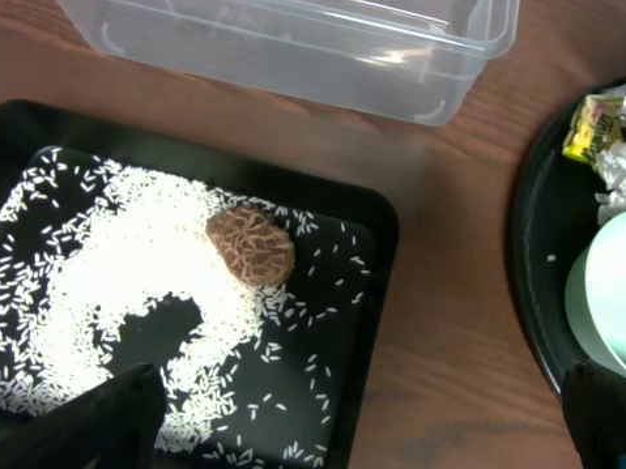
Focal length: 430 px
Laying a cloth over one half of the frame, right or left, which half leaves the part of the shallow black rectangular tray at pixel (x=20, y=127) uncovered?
right
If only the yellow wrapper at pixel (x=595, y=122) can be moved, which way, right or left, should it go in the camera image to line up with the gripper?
left
